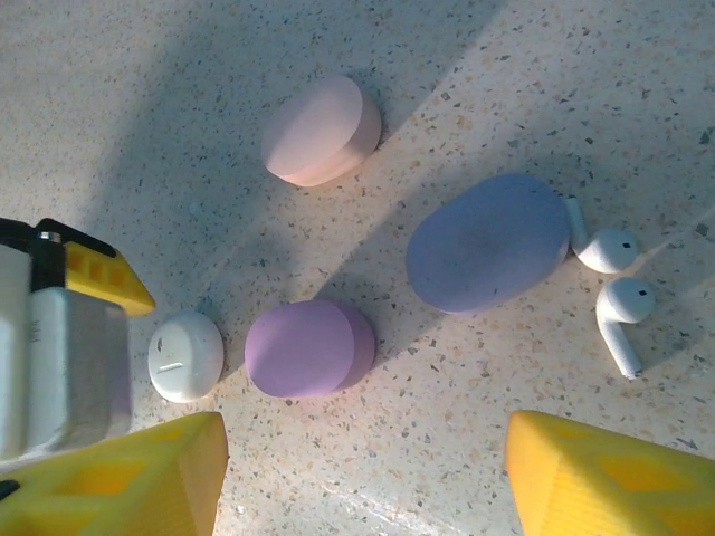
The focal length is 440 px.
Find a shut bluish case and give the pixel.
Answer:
(486, 240)

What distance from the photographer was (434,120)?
0.20 m

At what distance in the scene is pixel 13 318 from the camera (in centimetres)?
10.7

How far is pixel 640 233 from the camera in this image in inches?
5.92

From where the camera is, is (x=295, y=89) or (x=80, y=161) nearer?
(x=295, y=89)

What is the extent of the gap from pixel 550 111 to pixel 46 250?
18.0 centimetres

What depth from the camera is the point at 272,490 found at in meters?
0.21

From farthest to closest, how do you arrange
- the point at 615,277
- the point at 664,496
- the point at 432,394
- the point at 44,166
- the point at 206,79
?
1. the point at 44,166
2. the point at 206,79
3. the point at 432,394
4. the point at 615,277
5. the point at 664,496

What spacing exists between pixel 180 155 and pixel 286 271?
0.414ft

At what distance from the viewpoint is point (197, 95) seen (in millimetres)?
287

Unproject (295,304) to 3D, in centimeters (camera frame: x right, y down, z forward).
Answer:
(-2.8, 1.4, 19.1)

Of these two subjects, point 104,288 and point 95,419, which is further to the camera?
point 104,288

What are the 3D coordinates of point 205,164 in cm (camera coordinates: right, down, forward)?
(-9.7, -6.8, 27.3)

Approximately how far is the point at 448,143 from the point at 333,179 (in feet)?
0.20

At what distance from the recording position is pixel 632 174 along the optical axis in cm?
15.4

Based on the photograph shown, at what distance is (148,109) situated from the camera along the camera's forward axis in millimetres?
315

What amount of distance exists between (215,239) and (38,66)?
0.33 m

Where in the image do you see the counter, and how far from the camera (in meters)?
[470, 67], 0.191 meters

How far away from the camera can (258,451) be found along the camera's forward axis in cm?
22.0
